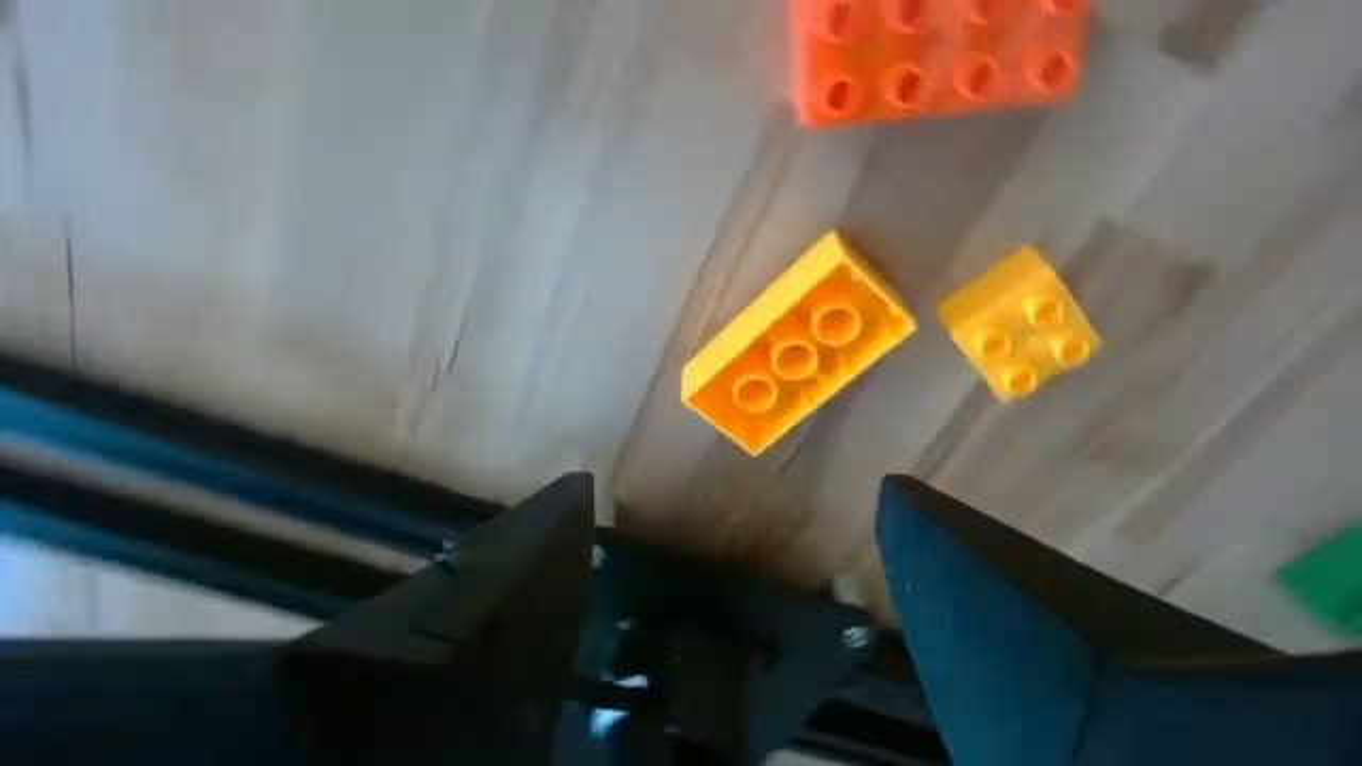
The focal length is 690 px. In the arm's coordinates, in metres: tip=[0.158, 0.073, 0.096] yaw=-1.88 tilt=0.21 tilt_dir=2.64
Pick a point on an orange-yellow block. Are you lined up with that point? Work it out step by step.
Orange-yellow block: at (820, 326)
Where the gripper would land: (736, 264)
Gap right in the picture ≈ 0.024 m
Gap up in the picture ≈ -0.012 m
Picture right, in the arm's axes = (cos(yaw), sin(yaw)) = (cos(-1.88), sin(-1.88)) = (-0.304, -0.953)
Picture up, in the arm's axes = (-sin(yaw), cos(yaw)) = (0.953, -0.304)
Move = gap right × picture right + gap up × picture up = 0.024 × (-0.304, -0.953) + (-0.012) × (0.953, -0.304) = (-0.019, -0.019) m
Goal = tip + move = (0.158, 0.073) + (-0.019, -0.019) = (0.139, 0.054) m
Length of the move = √((-0.019)² + (-0.019)²) = 0.027 m
Lined up (within 0.02 m)? 0.027 ≥ 0.02, so no
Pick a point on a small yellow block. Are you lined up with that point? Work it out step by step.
Small yellow block: at (1014, 320)
Where the gripper would land: (736, 264)
Gap right in the picture ≈ 0.076 m
Gap up in the picture ≈ -0.009 m
Picture right, in the arm's axes = (cos(yaw), sin(yaw)) = (cos(-1.88), sin(-1.88)) = (-0.304, -0.953)
Picture up, in the arm's axes = (-sin(yaw), cos(yaw)) = (0.953, -0.304)
Move = gap right × picture right + gap up × picture up = 0.076 × (-0.304, -0.953) + (-0.009) × (0.953, -0.304) = (-0.032, -0.070) m
Goal = tip + move = (0.158, 0.073) + (-0.032, -0.070) = (0.126, 0.003) m
Length of the move = √((-0.032)² + (-0.070)²) = 0.077 m
Lined up (within 0.02 m)? 0.077 ≥ 0.02, so no
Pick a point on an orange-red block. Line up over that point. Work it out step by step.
Orange-red block: at (901, 60)
Where the gripper would land: (736, 264)
Gap right in the picture ≈ 0.035 m
Gap up in the picture ≈ 0.056 m
Picture right, in the arm's axes = (cos(yaw), sin(yaw)) = (cos(-1.88), sin(-1.88)) = (-0.304, -0.953)
Picture up, in the arm's axes = (-sin(yaw), cos(yaw)) = (0.953, -0.304)
Move = gap right × picture right + gap up × picture up = 0.035 × (-0.304, -0.953) + 0.056 × (0.953, -0.304) = (0.043, -0.050) m
Goal = tip + move = (0.158, 0.073) + (0.043, -0.050) = (0.201, 0.023) m
Length of the move = √(0.043² + (-0.050)²) = 0.066 m
Lined up before moving (within 0.02 m)? 0.066 ≥ 0.02, so no
